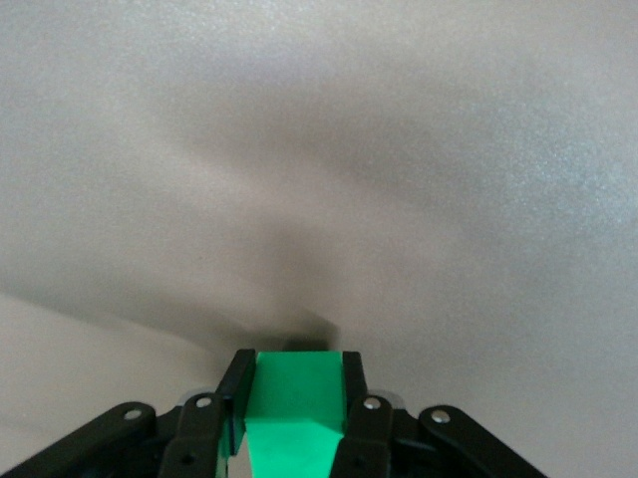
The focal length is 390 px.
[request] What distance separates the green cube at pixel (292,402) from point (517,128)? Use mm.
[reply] 121
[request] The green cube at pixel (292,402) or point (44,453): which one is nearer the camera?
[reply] point (44,453)
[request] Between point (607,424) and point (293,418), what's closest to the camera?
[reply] point (293,418)
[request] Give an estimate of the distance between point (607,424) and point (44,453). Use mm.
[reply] 227
